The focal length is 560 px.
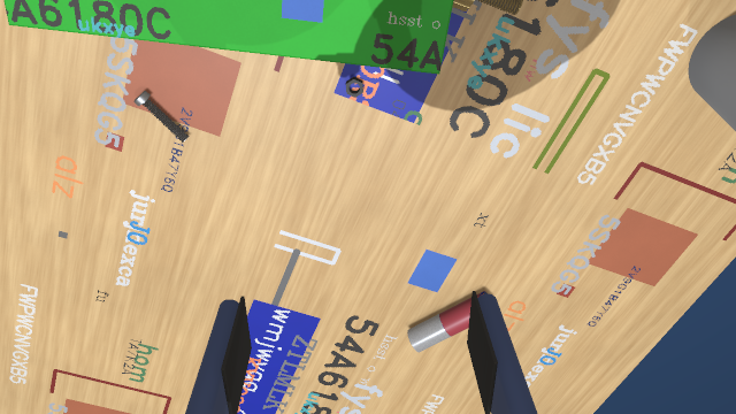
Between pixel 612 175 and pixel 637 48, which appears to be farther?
pixel 612 175

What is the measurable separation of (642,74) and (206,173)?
26.8cm

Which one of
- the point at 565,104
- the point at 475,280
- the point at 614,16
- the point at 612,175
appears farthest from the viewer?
the point at 475,280

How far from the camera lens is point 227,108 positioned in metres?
0.332

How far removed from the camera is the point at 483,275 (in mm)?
399

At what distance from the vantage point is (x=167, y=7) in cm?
22.6

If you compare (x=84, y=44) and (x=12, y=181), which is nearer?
(x=84, y=44)

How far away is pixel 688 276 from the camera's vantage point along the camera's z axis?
0.403 meters

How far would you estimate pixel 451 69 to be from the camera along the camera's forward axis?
0.322m

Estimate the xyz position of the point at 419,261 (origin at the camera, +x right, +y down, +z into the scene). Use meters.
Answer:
(0.036, 0.038, 0.392)

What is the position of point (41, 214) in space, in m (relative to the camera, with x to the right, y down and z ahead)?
(-0.213, 0.005, 0.367)

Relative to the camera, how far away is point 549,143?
347 millimetres

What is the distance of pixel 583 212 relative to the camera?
373mm

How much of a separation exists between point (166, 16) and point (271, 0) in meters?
0.044

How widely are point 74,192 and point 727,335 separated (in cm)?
185.9

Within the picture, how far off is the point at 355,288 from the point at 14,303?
247 millimetres

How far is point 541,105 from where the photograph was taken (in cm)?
33.4
